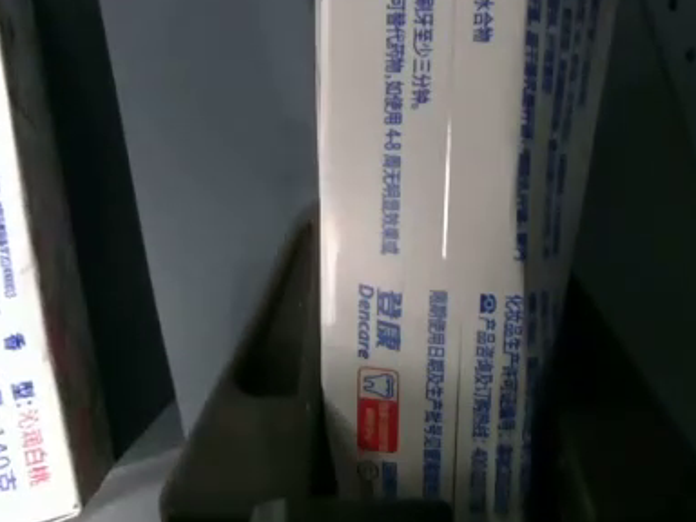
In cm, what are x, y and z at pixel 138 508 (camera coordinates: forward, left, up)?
(18.3, 6.3, -7.4)

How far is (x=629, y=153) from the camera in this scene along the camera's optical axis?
0.850 feet

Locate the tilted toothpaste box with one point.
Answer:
(446, 187)

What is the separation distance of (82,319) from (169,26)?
0.370 ft

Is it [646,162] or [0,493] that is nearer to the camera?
[0,493]

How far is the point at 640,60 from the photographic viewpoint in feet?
0.866

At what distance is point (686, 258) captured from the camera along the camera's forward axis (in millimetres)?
255

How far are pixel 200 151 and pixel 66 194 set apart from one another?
0.150 feet

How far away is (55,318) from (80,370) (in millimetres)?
24

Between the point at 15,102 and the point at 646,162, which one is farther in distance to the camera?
the point at 646,162

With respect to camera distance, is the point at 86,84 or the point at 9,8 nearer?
the point at 9,8

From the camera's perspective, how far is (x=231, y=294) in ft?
0.662

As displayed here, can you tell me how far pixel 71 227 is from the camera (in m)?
0.193

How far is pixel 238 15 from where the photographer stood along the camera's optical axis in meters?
0.228

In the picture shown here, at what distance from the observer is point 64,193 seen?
0.189m

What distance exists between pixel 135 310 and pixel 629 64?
0.765ft

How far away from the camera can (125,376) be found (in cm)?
19.1

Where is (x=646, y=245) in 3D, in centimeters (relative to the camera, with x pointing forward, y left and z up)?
(25.4, -12.7, 0.7)
